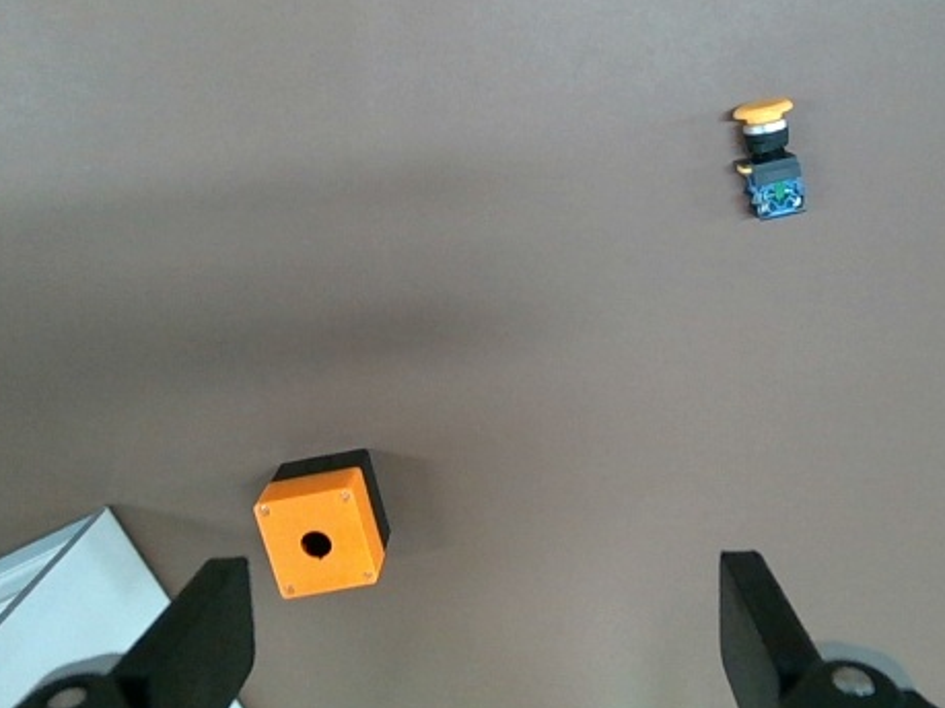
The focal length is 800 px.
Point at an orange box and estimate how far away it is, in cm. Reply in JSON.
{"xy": [320, 513], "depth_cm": 55.6}
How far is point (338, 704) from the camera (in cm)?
67.0
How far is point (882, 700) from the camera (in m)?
0.100
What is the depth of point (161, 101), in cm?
54.8
